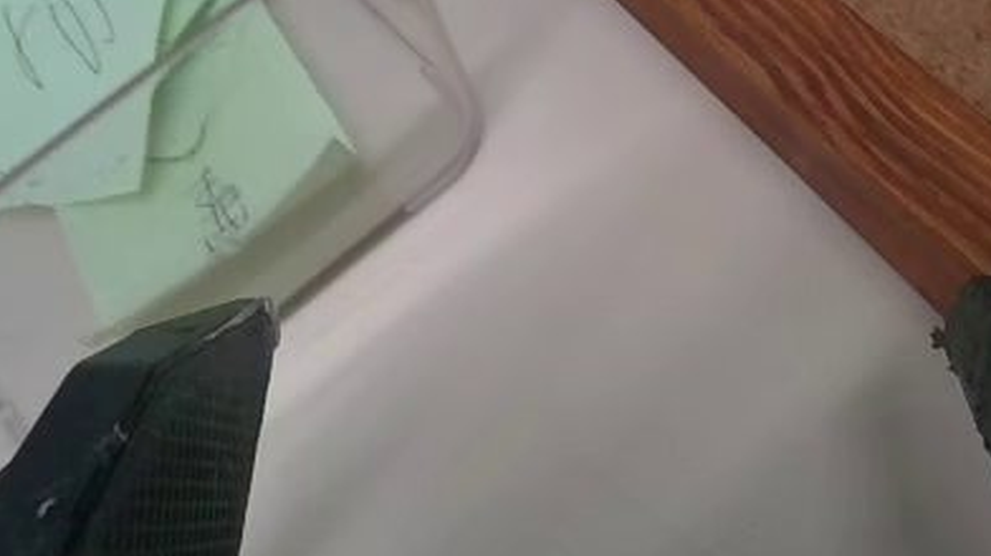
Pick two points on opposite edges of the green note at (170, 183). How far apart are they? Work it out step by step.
Actual size ≈ 4.7 cm
Endpoints: (73, 256), (310, 79)
Size in the image = √((310 - 73)² + (256 - 79)²) = 296 px
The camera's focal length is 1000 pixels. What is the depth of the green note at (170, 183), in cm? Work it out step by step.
Distance = focal length · actual size / size in the image = 1000 · 4.7 / 296 = 15.9 cm
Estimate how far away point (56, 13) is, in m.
0.185
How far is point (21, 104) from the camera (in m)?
0.179
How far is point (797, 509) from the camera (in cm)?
13.0
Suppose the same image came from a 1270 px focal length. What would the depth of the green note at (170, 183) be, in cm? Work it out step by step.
Distance = focal length · actual size / size in the image = 1270 · 4.7 / 296 = 20.2 cm
